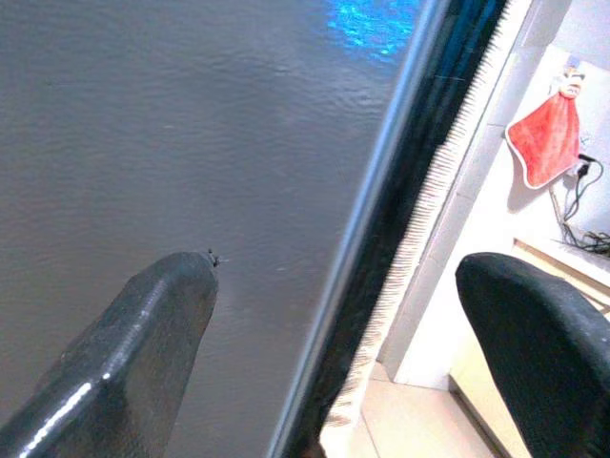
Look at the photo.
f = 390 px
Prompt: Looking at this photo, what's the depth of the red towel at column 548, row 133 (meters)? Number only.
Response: 1.087

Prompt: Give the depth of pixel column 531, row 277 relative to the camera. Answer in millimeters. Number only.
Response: 76

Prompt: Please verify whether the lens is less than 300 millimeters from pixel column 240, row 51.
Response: Yes

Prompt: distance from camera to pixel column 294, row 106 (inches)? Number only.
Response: 5.2

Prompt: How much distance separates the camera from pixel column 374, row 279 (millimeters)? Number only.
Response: 165

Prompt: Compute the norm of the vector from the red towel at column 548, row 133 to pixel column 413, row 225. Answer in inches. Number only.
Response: 45.7

